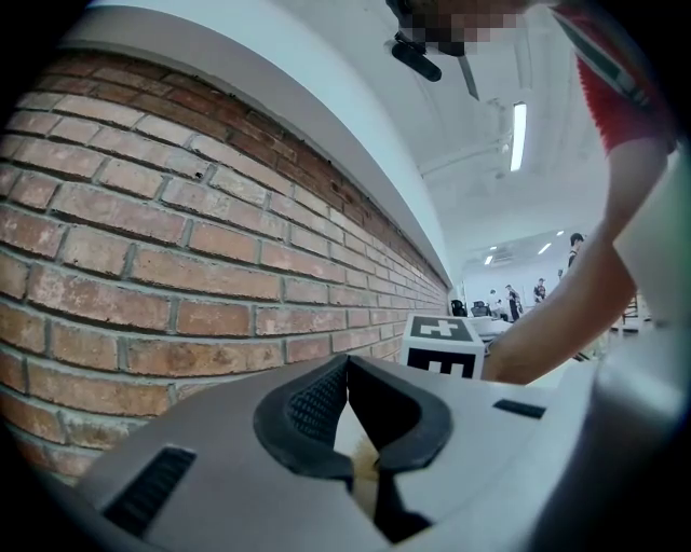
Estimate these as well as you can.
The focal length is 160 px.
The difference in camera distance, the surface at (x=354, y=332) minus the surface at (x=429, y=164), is -140.0 cm.
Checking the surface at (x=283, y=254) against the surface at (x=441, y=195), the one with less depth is the surface at (x=283, y=254).
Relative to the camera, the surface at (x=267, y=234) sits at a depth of 28.9 cm.
